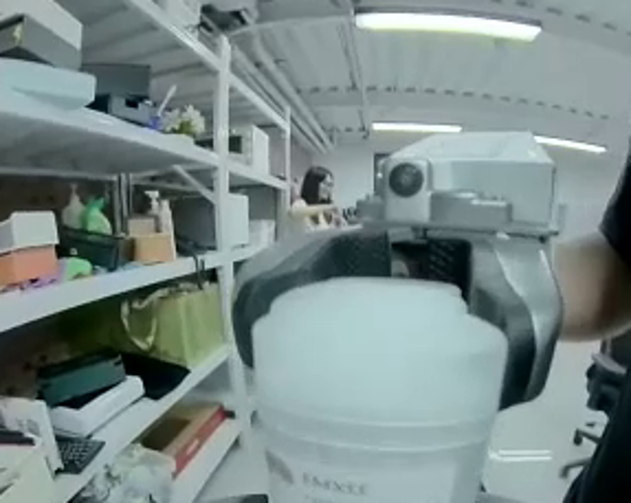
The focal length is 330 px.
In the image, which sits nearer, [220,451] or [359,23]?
[220,451]

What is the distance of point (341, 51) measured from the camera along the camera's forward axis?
3122 mm

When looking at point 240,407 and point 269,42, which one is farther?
point 269,42

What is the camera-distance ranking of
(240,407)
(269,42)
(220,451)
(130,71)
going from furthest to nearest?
(269,42) > (240,407) > (220,451) > (130,71)

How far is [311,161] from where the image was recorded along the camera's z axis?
5535 millimetres

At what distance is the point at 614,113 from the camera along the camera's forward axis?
3243mm

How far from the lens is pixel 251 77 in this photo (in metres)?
2.854

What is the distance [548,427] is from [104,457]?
2187 millimetres

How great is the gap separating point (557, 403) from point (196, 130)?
8.606ft

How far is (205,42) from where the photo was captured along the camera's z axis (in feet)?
7.376

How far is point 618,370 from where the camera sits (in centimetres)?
92.0

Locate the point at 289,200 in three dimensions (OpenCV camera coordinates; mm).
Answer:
(-194, -372, 2495)

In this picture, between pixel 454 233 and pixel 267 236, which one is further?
pixel 267 236

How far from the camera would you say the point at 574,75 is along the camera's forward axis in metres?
2.744

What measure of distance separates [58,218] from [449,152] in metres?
1.303

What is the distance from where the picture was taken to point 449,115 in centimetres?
412.5

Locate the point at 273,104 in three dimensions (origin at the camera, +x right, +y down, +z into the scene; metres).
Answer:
(-0.452, -1.560, 3.538)

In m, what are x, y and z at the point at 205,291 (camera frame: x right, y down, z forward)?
(-0.450, 0.151, 1.344)

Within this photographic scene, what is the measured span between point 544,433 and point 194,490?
188.0 centimetres

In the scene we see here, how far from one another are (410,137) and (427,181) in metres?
5.581

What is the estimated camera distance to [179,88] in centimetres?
154.9

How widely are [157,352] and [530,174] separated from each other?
1300 mm

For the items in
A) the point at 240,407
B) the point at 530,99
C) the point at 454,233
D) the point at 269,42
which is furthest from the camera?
the point at 530,99
